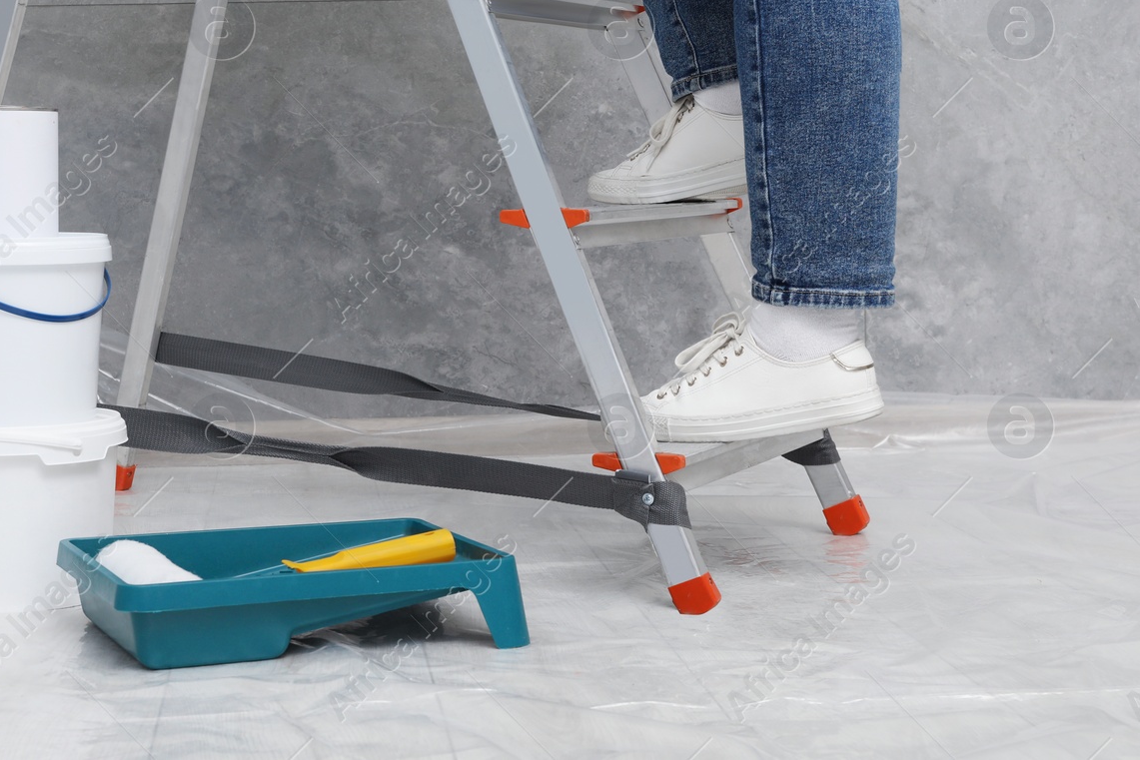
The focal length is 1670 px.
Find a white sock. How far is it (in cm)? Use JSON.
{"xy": [802, 331], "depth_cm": 170.6}
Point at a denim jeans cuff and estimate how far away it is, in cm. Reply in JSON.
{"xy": [821, 297], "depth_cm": 166.8}
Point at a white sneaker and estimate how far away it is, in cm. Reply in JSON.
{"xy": [757, 389], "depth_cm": 171.2}
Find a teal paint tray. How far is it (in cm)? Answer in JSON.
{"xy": [277, 592], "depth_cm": 149.1}
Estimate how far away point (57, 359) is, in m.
1.691
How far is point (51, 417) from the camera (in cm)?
168.7
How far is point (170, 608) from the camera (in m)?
1.460
